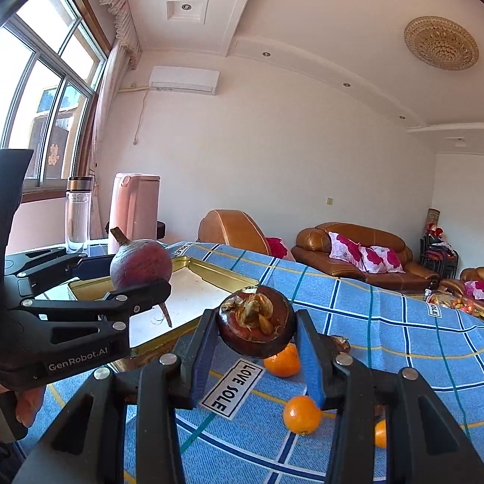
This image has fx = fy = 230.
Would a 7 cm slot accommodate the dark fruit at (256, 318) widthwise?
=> Yes
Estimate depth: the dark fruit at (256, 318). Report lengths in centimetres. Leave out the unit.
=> 10.4
